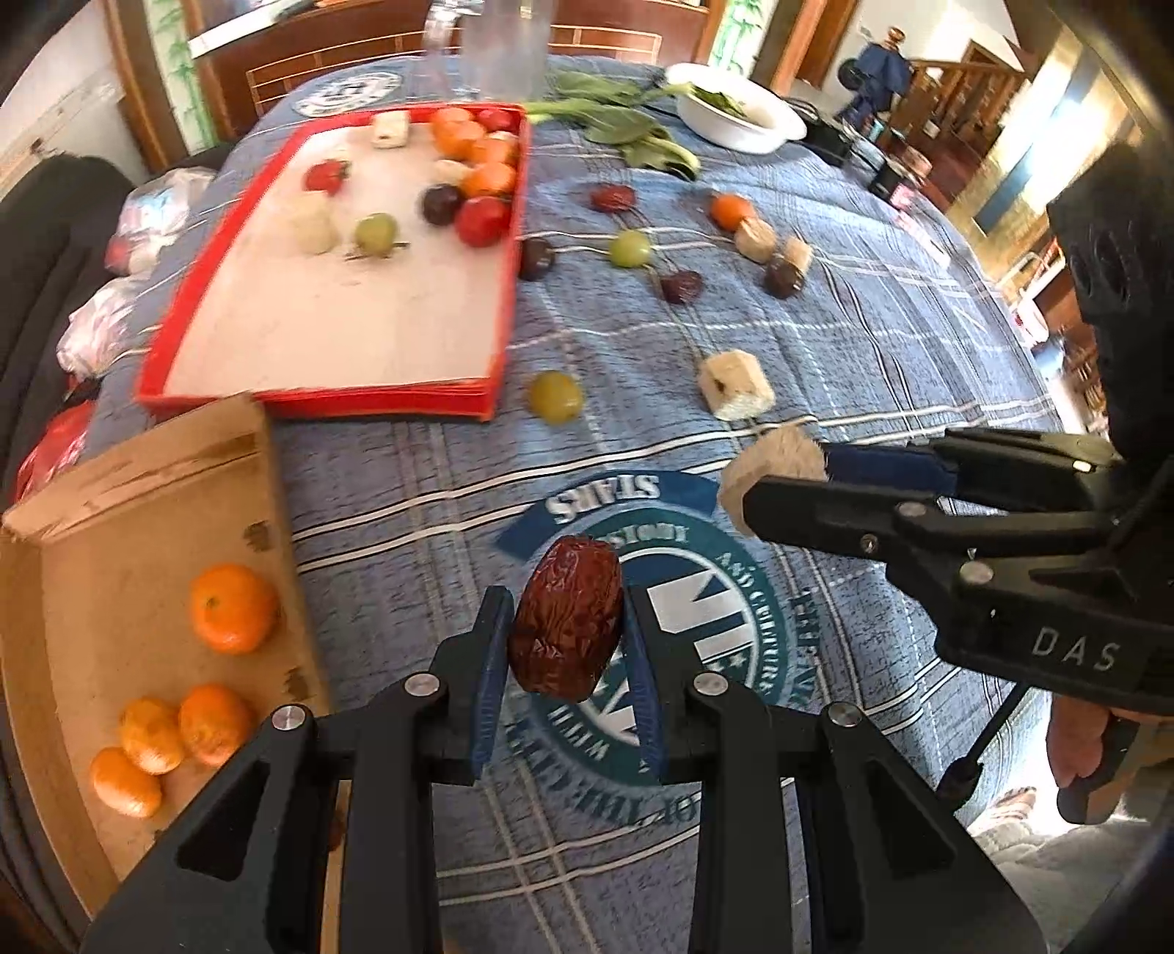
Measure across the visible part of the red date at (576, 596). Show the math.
Actual span ≈ 4.3 cm
Opposite edges: (545, 696), (595, 539)
Span in pixels = √((595 − 545)² + (696 − 539)²) = 165 px
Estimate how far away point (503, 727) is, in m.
0.154
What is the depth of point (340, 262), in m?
0.227
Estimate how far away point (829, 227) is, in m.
0.314
